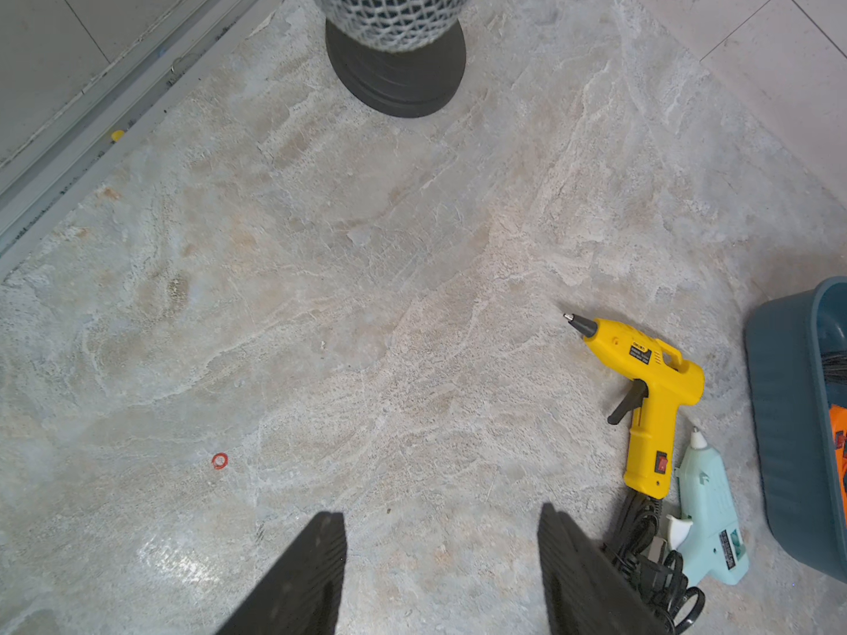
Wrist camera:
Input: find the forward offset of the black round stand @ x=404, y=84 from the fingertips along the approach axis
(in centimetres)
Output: 27.1
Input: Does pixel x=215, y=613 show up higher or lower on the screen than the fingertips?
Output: lower
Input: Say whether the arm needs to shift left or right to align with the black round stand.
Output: left
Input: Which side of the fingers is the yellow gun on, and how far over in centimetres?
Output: 18.0 right
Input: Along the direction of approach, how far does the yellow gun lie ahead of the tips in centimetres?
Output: 18.9
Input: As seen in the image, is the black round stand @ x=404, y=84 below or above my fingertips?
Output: above
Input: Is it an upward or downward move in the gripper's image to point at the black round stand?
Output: up
